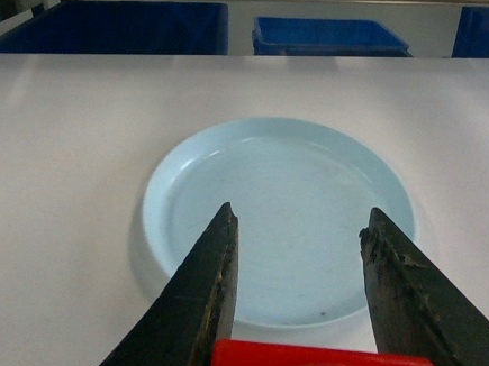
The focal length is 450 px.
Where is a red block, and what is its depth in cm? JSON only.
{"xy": [324, 362], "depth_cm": 6.2}
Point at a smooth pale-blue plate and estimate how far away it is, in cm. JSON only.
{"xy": [279, 222], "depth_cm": 31.2}
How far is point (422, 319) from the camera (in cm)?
6.8
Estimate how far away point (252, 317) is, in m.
0.250
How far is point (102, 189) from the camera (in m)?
0.338
